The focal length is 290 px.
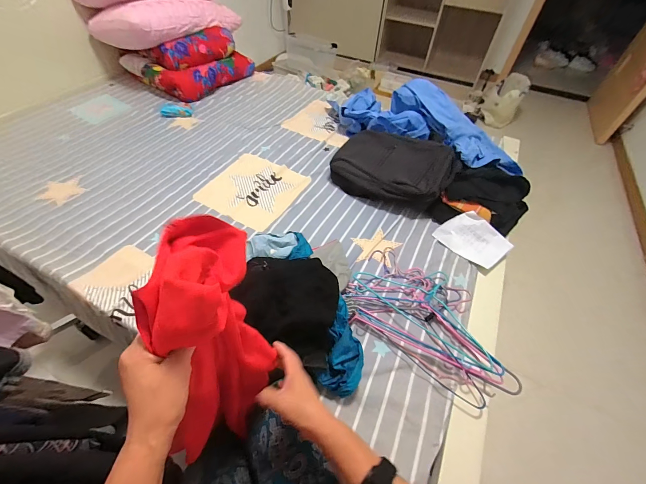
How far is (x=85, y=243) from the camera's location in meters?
0.93

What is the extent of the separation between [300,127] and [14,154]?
3.857 feet

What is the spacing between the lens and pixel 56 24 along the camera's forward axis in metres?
1.34

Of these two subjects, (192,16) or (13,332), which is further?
(192,16)

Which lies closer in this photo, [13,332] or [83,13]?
[13,332]

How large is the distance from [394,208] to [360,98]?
622mm

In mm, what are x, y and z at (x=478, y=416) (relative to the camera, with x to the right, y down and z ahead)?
(341, 382, 637)

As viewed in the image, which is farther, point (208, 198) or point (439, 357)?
point (208, 198)

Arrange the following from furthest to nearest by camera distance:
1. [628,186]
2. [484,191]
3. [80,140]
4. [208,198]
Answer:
[628,186] > [80,140] > [208,198] > [484,191]

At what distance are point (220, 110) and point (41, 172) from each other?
2.556ft

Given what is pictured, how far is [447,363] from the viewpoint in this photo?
0.72 m

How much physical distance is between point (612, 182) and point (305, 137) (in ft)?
6.51

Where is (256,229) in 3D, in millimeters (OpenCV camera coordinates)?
(-226, -43, 988)

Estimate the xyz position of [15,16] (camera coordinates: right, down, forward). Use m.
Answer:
(-1.303, -0.956, 1.233)

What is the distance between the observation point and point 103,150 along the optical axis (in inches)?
48.20

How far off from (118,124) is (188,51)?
1.627ft

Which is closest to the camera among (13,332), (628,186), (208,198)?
(13,332)

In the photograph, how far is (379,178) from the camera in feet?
3.51

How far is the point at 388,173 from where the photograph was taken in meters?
1.08

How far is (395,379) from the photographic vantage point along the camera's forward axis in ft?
2.28

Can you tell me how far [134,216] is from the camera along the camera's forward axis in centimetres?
102.0

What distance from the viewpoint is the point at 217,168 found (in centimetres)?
118.9

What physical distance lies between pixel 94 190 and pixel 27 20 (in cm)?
90.6
